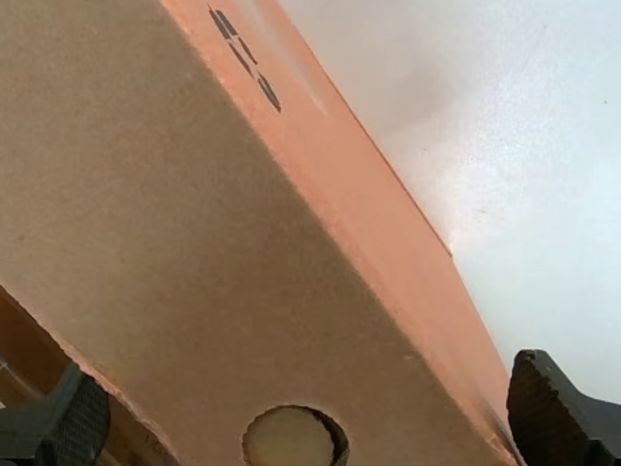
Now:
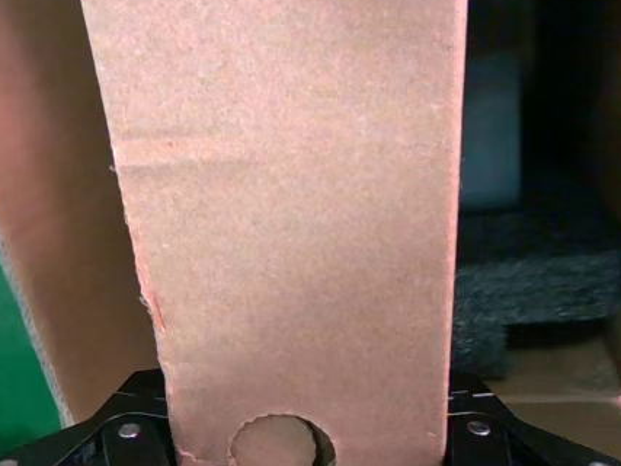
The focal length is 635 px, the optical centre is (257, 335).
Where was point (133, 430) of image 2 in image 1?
on the gripper
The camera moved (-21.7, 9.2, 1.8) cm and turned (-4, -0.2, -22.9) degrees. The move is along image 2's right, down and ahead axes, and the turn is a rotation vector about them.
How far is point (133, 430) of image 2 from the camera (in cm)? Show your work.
In image 1: it moves with the camera, so can't triangulate
Depth: about 12.4 cm
